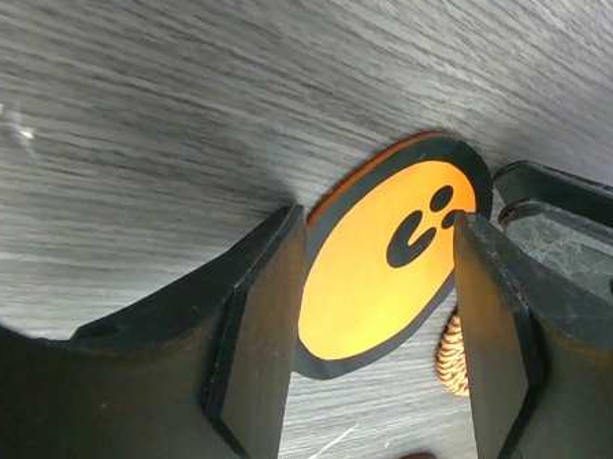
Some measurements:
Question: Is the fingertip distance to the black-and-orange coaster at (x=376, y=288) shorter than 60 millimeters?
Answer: yep

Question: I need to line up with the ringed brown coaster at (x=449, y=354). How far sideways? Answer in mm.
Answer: right by 28

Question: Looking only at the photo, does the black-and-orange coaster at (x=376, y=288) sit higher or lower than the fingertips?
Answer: lower

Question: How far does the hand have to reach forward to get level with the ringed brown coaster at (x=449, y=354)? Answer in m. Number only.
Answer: 0.006

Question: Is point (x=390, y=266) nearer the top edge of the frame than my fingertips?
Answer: nope

